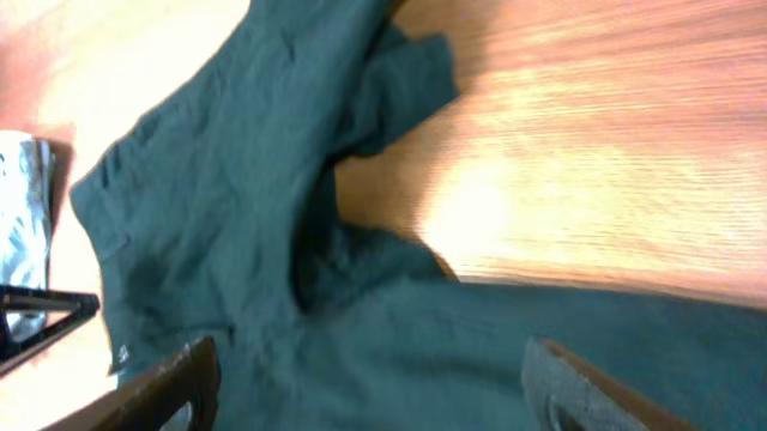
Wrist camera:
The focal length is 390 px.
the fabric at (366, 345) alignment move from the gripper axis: Left by 1.0 cm, down by 11.0 cm.
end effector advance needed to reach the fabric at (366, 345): 12.2 cm.
